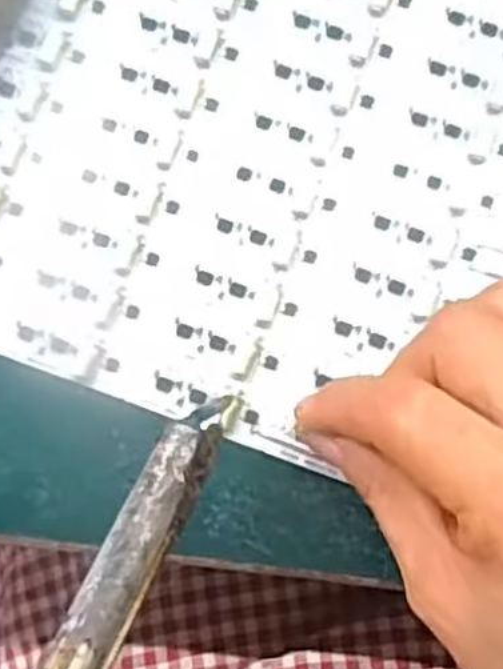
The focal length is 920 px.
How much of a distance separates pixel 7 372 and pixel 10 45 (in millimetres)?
107

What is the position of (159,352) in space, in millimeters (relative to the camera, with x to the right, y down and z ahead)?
(-29, 6, 286)

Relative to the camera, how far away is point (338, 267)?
292mm

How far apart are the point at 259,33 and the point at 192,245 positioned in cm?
7.3

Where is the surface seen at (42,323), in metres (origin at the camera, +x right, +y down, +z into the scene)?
(-0.066, -0.003, 0.286)

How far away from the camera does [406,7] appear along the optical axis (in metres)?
0.306

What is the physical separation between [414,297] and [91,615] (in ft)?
0.474

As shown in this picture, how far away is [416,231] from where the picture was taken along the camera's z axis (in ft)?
0.968

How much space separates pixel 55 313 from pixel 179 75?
0.284ft

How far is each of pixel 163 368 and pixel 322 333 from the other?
5.1cm

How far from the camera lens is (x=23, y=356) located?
0.930 ft

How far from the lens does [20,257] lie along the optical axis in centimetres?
28.9

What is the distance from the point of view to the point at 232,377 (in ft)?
0.938

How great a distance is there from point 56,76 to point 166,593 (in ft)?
0.699

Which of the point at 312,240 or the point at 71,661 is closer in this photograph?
the point at 71,661

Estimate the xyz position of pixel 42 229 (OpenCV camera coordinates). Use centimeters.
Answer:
(-6.7, -3.3, 29.0)

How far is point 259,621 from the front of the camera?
38.5 centimetres

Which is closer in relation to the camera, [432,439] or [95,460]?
[432,439]

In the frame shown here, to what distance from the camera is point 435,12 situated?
12.04 inches

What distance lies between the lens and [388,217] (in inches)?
11.63
